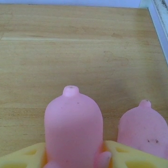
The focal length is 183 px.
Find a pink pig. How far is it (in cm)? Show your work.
Position in the image: (74, 130)
Opposite edges: (45, 137), (102, 139)
Apparent size = √((102 − 45)² + (139 − 137)²) = 57 px
Real size ≈ 2.5 cm
Distance = focal length × real size ÷ apparent size = 183 × 2.5 ÷ 57 = 8.0 cm
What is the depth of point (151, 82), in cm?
14.8
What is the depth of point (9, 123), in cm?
12.6
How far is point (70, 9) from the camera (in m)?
0.196
